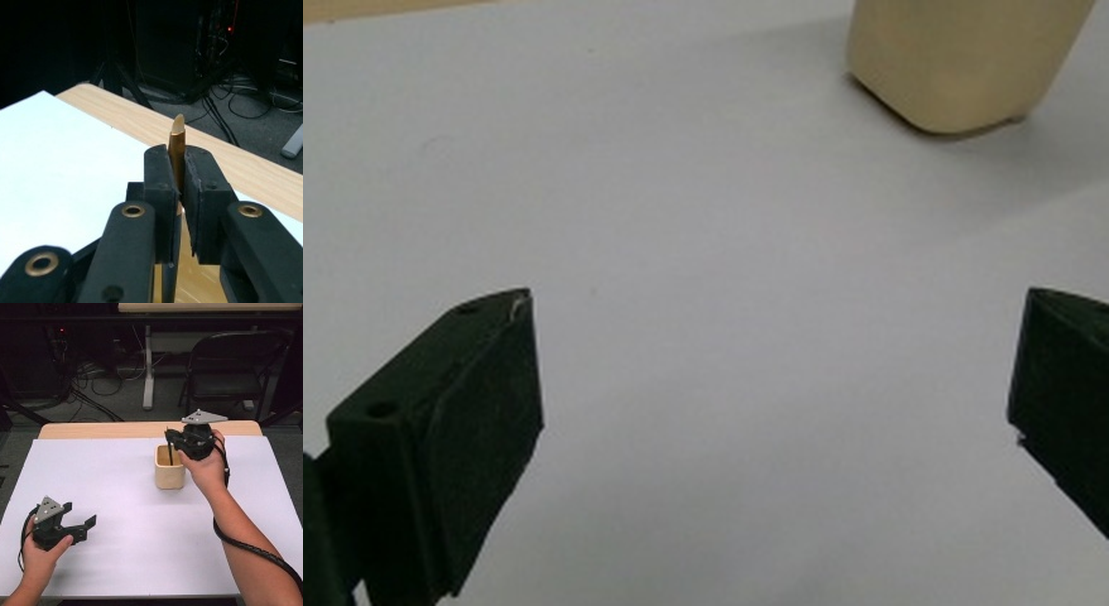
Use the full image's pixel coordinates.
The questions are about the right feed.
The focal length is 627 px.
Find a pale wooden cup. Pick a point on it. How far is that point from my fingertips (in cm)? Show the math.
Where the fingertips would meet: at (791, 364), depth ≈ 11.4 cm
Pale wooden cup: at (969, 47), depth ≈ 26.0 cm
Forward = object depth − fingertip depth = 26.0 − 11.4 = 14.6 cm
Right of the fingertips ≈ 8.7 cm
Down from the fingertips ≈ -12.3 cm
Straight-line distance = √(forward² + right² + down²) = √(14.6² + 8.7² + (-12.3)²) = 21.0 cm
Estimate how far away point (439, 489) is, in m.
0.071
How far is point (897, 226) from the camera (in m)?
0.254
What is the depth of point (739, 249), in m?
0.234
